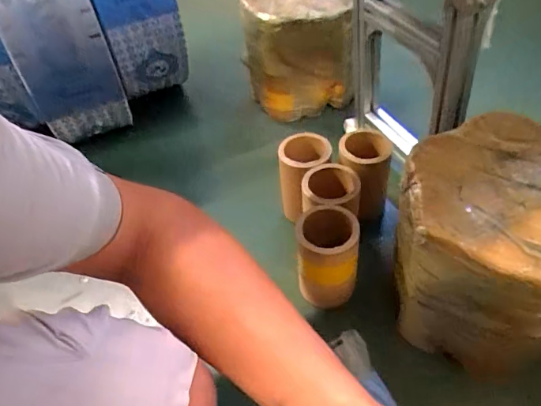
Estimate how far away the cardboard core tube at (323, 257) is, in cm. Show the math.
Endpoints: (327, 205), (327, 308)
Real size ≈ 16.7 cm
Size in pixels = 308 - 205 = 103 px
Focal length ≈ 450 px
Distance = focal length * real size / size in pixels = 450 * 16.7 / 103 = 73.0 cm
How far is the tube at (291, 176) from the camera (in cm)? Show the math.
Endpoints: (327, 138), (285, 217)
Real size ≈ 16.8 cm
Size in pixels = sqrt((327 - 285)^2 + (217 - 138)^2) = 89 px
Distance = focal length * real size / size in pixels = 450 * 16.8 / 89 = 84.9 cm
